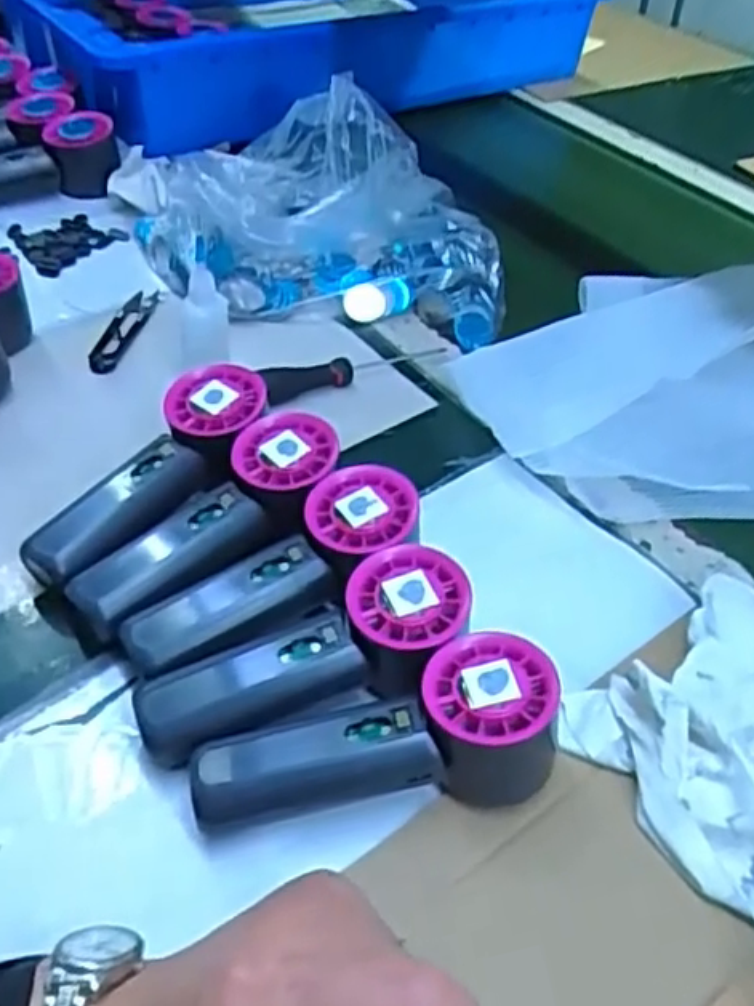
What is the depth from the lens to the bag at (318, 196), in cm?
70.8
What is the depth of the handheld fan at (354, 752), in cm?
39.2
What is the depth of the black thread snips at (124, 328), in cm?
64.0
